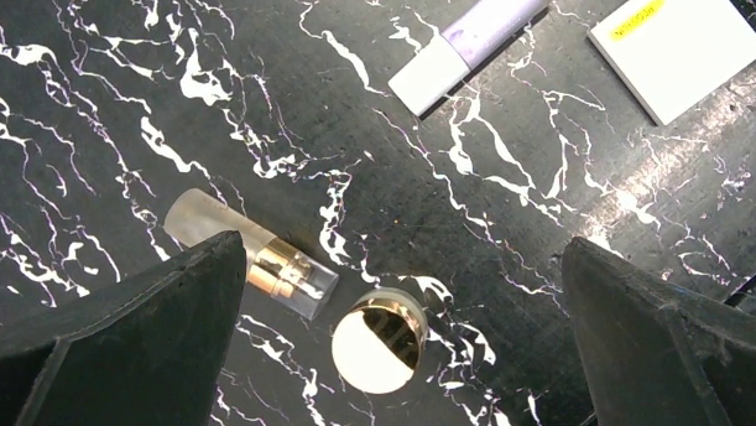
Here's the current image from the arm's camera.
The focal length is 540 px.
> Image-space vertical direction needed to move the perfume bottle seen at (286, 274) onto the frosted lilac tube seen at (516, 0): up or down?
Up
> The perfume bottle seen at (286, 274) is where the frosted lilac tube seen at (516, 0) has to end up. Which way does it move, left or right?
Left
